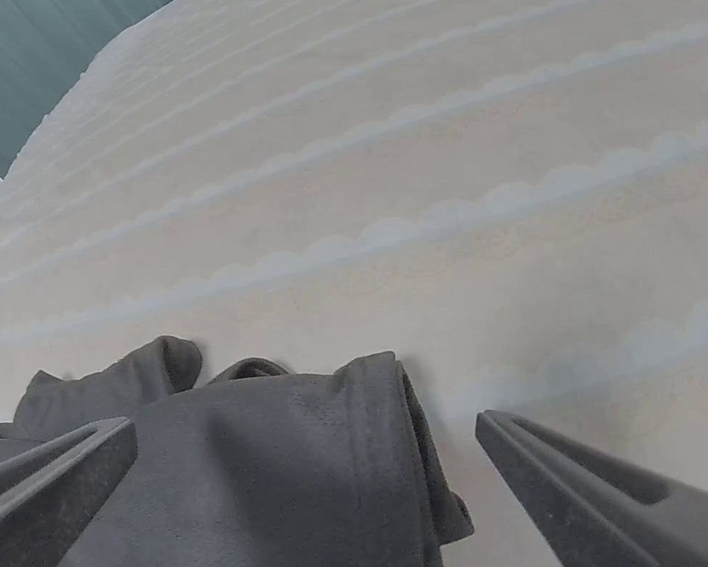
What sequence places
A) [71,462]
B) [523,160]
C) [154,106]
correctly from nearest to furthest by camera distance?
[71,462]
[523,160]
[154,106]

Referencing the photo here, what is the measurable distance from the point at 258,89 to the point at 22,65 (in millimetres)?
1737

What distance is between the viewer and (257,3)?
431 mm

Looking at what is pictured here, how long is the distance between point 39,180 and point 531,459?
0.634 meters

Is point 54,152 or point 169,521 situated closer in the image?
point 169,521

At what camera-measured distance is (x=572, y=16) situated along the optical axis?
0.200 meters

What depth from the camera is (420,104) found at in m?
0.206

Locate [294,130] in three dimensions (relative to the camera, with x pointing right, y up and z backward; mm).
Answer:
(-38, 102, -235)

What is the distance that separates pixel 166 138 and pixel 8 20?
161.2 centimetres

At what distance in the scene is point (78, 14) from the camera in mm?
968

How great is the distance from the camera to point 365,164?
7.77 inches

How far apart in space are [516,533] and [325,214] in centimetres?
15.6

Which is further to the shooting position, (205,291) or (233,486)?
(205,291)

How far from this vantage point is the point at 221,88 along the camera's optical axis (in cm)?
31.4

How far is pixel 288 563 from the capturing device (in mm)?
91

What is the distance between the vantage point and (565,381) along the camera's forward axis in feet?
0.387

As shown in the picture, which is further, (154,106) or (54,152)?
(54,152)

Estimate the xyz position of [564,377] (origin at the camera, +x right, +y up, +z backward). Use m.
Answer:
(0.071, -0.032, -0.119)

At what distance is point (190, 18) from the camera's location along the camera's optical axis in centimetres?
55.0

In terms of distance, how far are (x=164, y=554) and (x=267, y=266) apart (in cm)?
13.2

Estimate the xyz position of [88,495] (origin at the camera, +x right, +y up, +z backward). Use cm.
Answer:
(-5.5, -4.8, -6.3)

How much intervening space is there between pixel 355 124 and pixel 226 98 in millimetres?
159

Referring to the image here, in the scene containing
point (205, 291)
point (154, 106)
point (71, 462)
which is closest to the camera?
point (71, 462)
